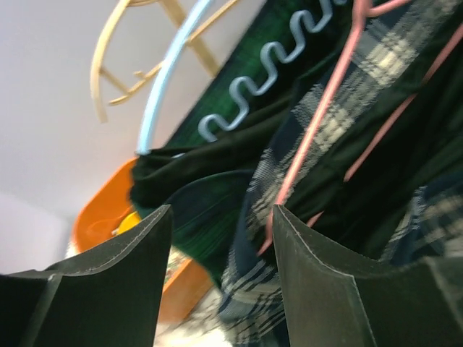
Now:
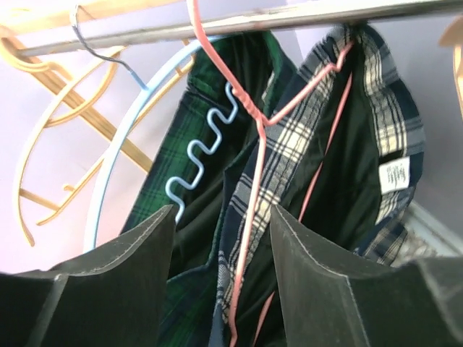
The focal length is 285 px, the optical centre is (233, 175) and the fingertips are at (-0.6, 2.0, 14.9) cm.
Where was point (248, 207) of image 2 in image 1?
[312, 120]
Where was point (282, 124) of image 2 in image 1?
[379, 38]
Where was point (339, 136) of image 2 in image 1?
[449, 66]
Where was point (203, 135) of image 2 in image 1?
[285, 39]
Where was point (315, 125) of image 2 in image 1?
[423, 46]
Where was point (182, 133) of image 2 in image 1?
[260, 33]
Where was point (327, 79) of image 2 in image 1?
out of view
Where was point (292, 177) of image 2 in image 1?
[374, 101]
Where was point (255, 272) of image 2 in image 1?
[306, 188]
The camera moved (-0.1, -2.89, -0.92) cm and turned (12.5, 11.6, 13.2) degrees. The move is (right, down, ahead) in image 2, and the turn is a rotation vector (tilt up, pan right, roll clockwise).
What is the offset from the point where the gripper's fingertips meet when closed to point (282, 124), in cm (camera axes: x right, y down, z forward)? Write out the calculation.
Match in image 1: (379, 38)
Lens distortion: too large to triangulate
Estimated depth ≈ 28.4 cm
Right of the camera = (x - centre x) × depth / focal length = (282 - 233) × 28.4 / 285 = 4.9 cm
Down from the camera = (y - centre y) × depth / focal length = (124 - 175) × 28.4 / 285 = -5.1 cm
Offset = (right, down, depth) - fingertips = (4.9, -5.1, 28.4) - (-0.6, 2.0, 14.9) = (5.5, -7.1, 13.5) cm
If I closed now, would that point be between the fingertips? no
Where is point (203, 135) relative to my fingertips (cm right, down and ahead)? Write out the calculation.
Match in image 1: (285, 39)
Lens distortion: small
Without the rotation = (285, 39) rotated by (-12.5, -11.6, -13.2) degrees = (202, 108)
Parallax in y = 108 - 135 = -27 px
Pixels from centre = 108 - 175 = -67 px
Depth = (focal length × move down - pixels from centre × move ahead) / parallax = (285 × (-2.89) - (-67) × (-0.92)) / (-27) = (-823.65 - 61.64) / (-27) = -885.29 / (-27) = 32.8 cm
Right of the camera = (x - centre x) × depth / focal length = (203 - 233) × 32.8 / 285 = -3.5 cm
Down from the camera = (y - centre y) × depth / focal length = (135 - 175) × 32.8 / 285 = -4.6 cm
Offset = (right, down, depth) - fingertips = (-3.5, -4.6, 32.8) - (-0.6, 2.0, 14.9) = (-2.9, -6.6, 17.9) cm
If I closed now, would that point be between the fingertips? no
